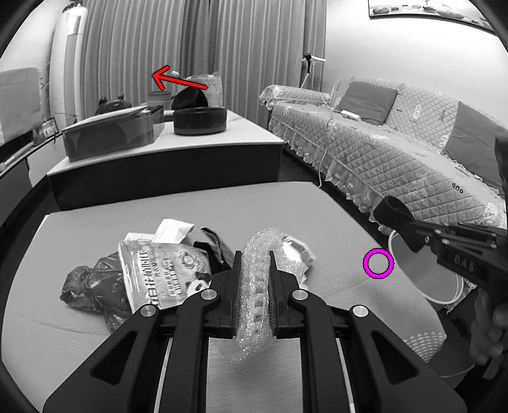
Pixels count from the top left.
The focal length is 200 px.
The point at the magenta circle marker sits 26.6 cm from the camera.
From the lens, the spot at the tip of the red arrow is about 154.9 cm away.
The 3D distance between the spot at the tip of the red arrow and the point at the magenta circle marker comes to 231.9 cm.
